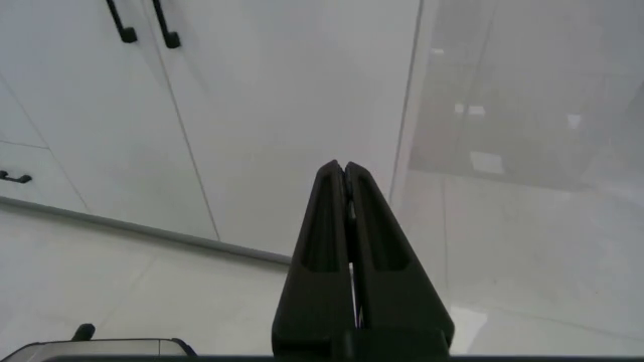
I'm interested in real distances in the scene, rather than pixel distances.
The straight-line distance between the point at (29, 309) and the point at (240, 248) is 53.5 cm.
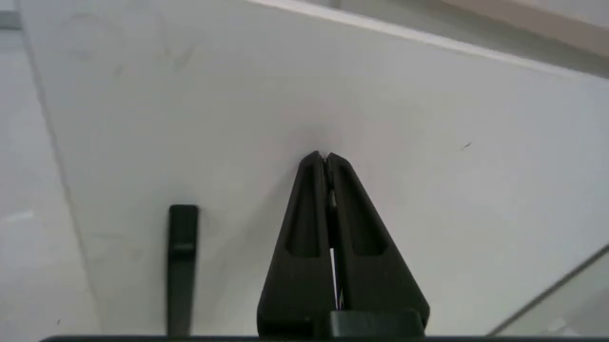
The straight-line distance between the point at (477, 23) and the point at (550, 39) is 6.8 cm.
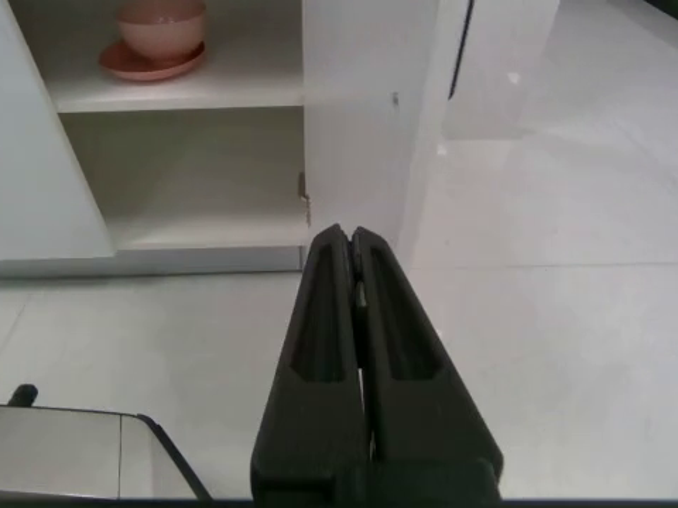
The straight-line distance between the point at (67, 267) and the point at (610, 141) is 148.9 cm.
